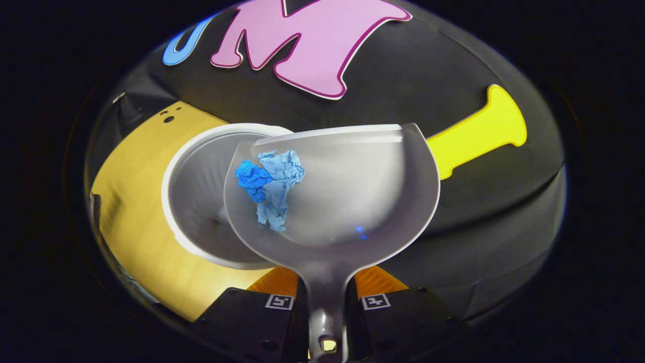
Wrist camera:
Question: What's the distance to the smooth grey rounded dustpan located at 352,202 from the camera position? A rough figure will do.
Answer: In camera coordinates, the smooth grey rounded dustpan located at 352,202 has a depth of 16 cm.

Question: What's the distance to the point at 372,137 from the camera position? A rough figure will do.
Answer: In camera coordinates, the point at 372,137 has a depth of 16 cm.

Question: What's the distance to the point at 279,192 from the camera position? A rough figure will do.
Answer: In camera coordinates, the point at 279,192 has a depth of 16 cm.

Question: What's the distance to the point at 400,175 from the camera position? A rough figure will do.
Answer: In camera coordinates, the point at 400,175 has a depth of 15 cm.

